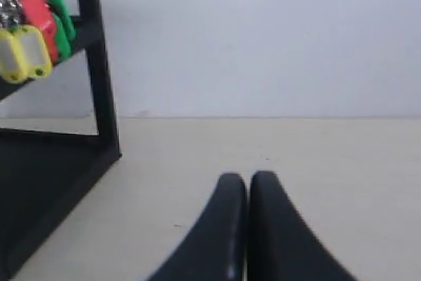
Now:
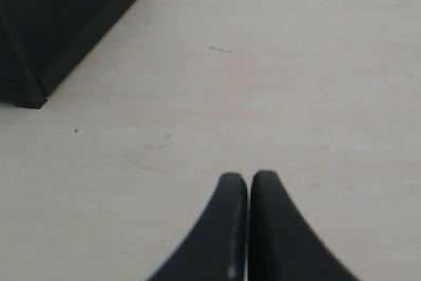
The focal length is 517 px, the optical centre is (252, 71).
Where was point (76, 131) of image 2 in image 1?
out of view
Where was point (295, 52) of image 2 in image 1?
hidden
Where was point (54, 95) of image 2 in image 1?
[17, 274]
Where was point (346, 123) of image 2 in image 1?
out of view
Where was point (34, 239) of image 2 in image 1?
out of view
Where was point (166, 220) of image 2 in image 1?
out of view
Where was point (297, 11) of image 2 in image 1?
hidden
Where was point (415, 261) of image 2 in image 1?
out of view
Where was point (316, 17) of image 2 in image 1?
hidden
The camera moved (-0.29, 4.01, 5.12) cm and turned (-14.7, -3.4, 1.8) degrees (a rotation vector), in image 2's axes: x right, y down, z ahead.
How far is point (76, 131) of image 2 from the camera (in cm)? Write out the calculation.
Match in image 1: out of view, so can't triangulate
Estimated depth ≈ 41.6 cm
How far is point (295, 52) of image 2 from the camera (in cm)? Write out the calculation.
Match in image 1: hidden, so can't triangulate
Estimated depth ≈ 47.1 cm
